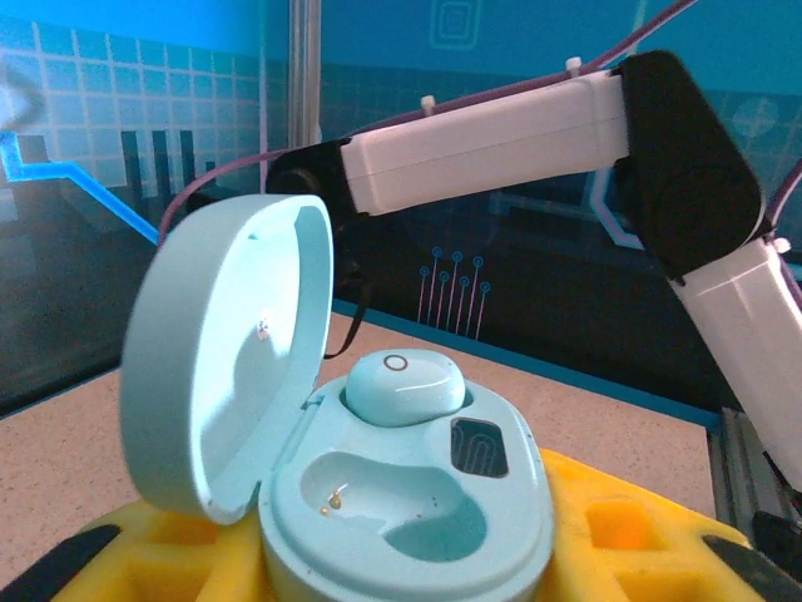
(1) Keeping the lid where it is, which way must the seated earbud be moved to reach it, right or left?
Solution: left
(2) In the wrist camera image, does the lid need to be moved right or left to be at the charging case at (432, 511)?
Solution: right
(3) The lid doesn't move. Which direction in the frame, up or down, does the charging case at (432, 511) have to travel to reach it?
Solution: up
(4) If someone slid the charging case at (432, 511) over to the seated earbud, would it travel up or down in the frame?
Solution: up
